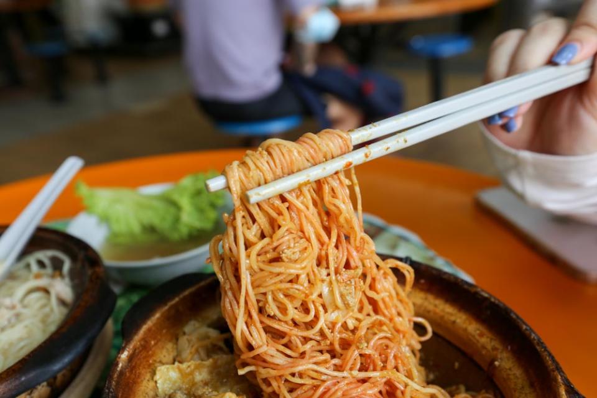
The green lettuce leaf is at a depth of 604 mm.
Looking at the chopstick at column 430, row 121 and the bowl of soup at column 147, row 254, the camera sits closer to the chopstick.
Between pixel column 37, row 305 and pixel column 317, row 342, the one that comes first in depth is pixel column 317, row 342.
